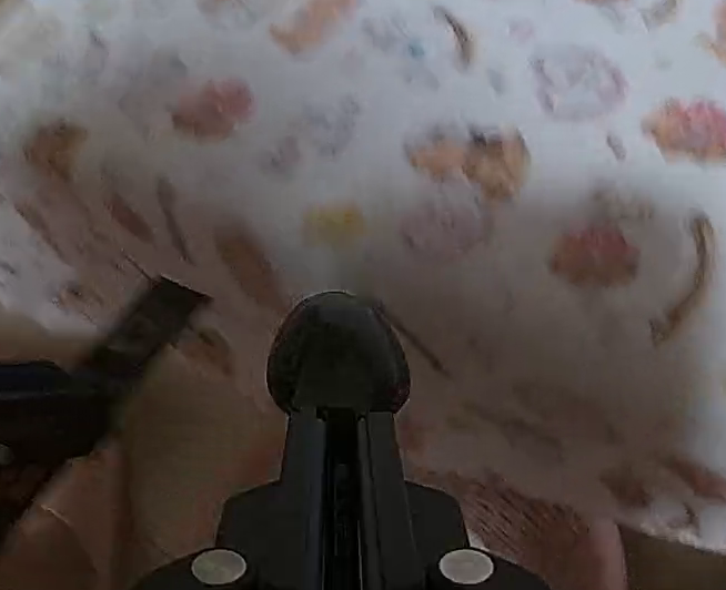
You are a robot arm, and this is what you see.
**Question:** the spot at pixel (377, 575) vs the spot at pixel (528, 200), which is further away
**Answer:** spot at pixel (528, 200)

**Question:** Which object lies further away from the lens, the spot at pixel (393, 530) or the spot at pixel (204, 338)?
**Answer:** spot at pixel (204, 338)

**Question:** 20 cm — is the spot at pixel (270, 551) closer than that to the camera?
**Answer:** yes

**Question:** Is the camera closer to the spot at pixel (474, 103) than to the spot at pixel (617, 186)?
**Answer:** no

**Question:** What's the spatial distance between the spot at pixel (474, 103) and the spot at pixel (393, 530) (centimeters)? A rough figure will do. Digits only.
**Answer:** 16

